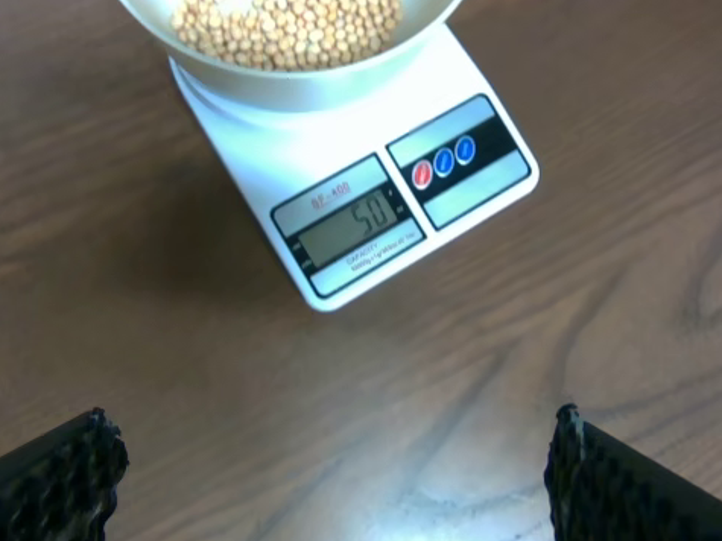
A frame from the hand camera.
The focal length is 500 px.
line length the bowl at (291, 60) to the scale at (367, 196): 80 millimeters
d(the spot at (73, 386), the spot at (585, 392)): 280 millimeters
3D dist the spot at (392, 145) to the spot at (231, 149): 88 millimeters
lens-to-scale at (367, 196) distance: 271 millimeters
